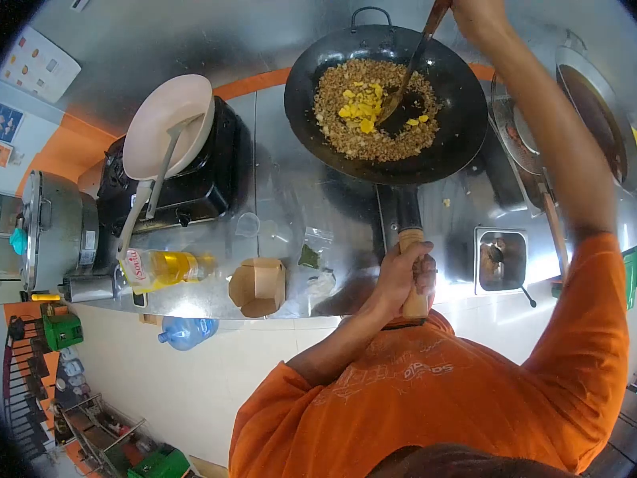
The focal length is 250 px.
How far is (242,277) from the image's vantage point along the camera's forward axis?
1.791 feet

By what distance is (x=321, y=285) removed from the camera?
577 millimetres

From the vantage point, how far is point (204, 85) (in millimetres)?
430

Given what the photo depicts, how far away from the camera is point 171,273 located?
55.0 cm

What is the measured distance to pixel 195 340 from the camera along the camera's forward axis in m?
1.215

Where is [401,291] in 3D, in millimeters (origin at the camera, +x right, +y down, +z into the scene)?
(109, 69, 302)

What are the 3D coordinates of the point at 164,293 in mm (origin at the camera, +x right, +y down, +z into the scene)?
(-497, 170, 658)

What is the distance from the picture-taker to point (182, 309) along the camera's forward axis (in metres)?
0.668

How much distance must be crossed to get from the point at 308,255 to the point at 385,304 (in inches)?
12.96

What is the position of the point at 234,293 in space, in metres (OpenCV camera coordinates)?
(-0.195, 0.125, 0.528)

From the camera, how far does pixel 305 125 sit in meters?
0.430

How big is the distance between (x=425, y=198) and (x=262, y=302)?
1.730 feet

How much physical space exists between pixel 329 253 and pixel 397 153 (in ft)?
0.959

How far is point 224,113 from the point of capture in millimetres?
583

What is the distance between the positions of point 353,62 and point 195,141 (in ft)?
1.292

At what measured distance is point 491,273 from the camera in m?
0.517
